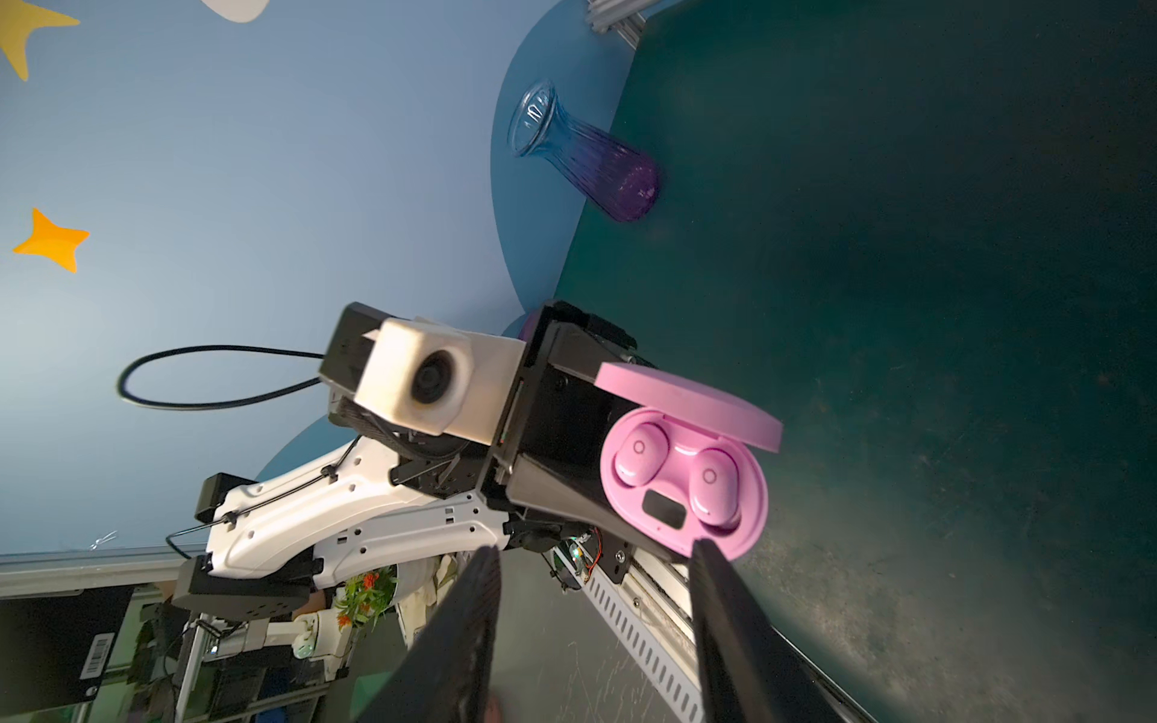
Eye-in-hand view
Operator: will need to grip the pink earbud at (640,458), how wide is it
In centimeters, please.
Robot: 1.4 cm
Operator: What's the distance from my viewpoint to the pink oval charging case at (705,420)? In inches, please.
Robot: 4.3 in
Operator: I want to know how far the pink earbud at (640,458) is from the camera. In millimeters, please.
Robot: 137 mm
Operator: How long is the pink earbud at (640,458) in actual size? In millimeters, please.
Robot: 21 mm
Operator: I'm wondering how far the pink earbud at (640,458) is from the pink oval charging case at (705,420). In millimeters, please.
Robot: 36 mm
